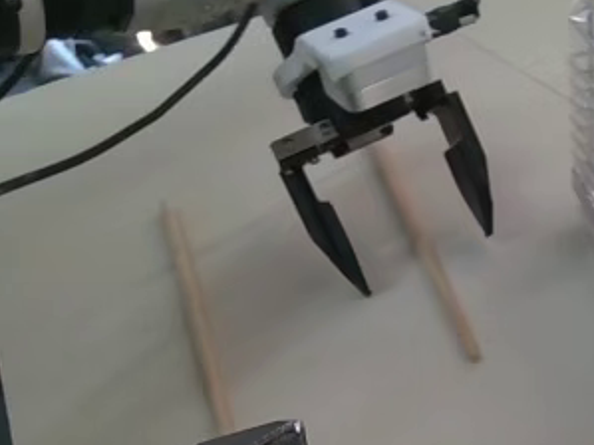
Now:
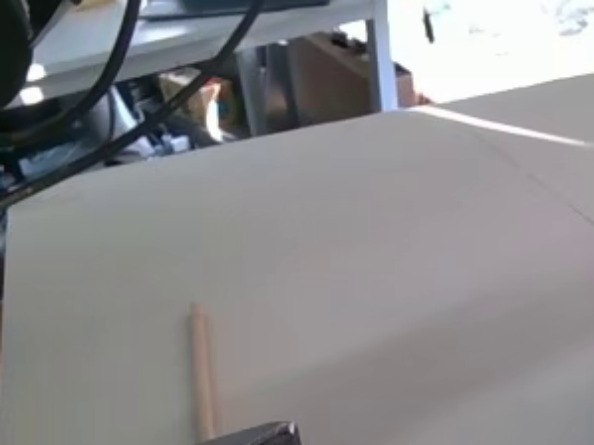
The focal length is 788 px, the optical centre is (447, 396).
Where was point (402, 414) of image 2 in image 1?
[378, 280]
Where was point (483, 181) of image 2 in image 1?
[432, 55]
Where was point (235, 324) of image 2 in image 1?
[207, 218]
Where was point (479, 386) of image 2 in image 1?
[448, 247]
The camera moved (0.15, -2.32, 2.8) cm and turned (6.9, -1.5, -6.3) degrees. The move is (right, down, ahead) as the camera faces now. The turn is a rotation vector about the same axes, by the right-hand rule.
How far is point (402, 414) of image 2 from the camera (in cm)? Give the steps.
In image 1: (378, 280)
Lens distortion: small
Without the rotation = (378, 280) rotated by (-6.9, 1.5, 6.3) degrees = (407, 370)
Parallax in y = 370 − 414 = -44 px
Pixels from centre = 370 − 396 = -26 px
Depth = (focal length × move down − pixels from centre × move ahead) / parallax = (788 × (-2.32) − (-26) × 2.8) / (-44) = (-1828.16 − (-72.8)) / (-44) = -1755.36 / (-44) = 39.9 cm
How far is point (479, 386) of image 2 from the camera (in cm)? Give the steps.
In image 1: (448, 247)
Lens distortion: small
Without the rotation = (448, 247) rotated by (-6.9, 1.5, 6.3) degrees = (479, 345)
Parallax in y = 345 − 386 = -41 px
Pixels from centre = 345 − 396 = -51 px
Depth = (focal length × move down − pixels from centre × move ahead) / parallax = (788 × (-2.32) − (-51) × 2.8) / (-41) = (-1828.16 − (-142.8)) / (-41) = -1685.36 / (-41) = 41.1 cm
